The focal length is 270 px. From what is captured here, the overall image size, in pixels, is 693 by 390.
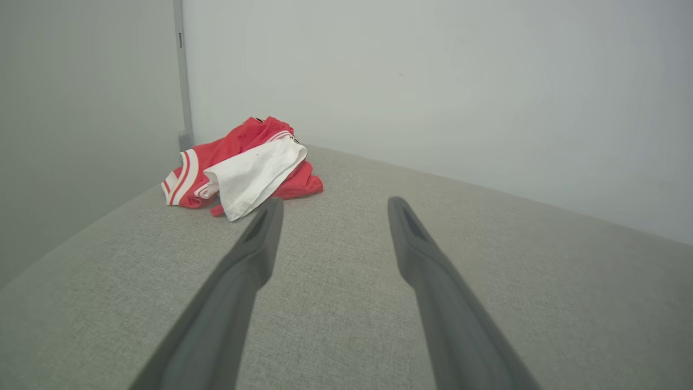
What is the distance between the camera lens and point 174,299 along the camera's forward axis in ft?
0.73

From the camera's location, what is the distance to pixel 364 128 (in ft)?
2.29

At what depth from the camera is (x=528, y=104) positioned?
0.58 meters

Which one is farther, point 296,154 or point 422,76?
point 422,76

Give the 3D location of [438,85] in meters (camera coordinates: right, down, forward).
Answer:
(0.221, -0.236, 0.613)

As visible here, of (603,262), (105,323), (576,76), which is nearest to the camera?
(105,323)

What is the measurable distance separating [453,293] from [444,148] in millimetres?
658

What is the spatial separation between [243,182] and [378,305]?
0.658ft

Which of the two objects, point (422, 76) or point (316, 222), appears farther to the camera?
point (422, 76)

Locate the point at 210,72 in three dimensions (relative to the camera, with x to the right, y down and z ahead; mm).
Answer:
(-379, -324, 741)

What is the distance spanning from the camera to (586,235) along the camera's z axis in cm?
39.2

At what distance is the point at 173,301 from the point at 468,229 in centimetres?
34.0

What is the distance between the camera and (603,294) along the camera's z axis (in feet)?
0.92

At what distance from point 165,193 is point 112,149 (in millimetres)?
437

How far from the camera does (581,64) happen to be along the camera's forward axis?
0.53m

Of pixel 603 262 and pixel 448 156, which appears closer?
pixel 603 262

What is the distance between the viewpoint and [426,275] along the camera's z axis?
7.0cm

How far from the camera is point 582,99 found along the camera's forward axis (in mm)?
551

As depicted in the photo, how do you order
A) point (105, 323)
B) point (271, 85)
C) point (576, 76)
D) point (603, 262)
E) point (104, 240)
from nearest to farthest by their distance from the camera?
point (105, 323)
point (104, 240)
point (603, 262)
point (576, 76)
point (271, 85)

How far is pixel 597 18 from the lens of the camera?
48.8 cm

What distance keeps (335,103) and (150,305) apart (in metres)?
0.59

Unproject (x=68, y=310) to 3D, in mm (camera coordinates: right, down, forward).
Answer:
(-230, 104, 206)

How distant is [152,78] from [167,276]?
0.65 m
